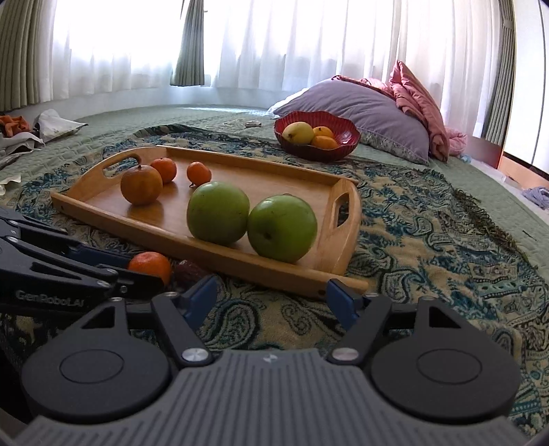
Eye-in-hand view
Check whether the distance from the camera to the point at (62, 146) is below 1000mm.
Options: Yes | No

Yes

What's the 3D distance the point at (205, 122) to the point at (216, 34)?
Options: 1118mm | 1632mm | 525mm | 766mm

1118mm

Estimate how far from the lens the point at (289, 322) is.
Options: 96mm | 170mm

170mm

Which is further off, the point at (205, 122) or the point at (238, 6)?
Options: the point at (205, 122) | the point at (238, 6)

the point at (238, 6)

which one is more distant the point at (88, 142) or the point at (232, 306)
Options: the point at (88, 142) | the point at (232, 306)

the point at (88, 142)

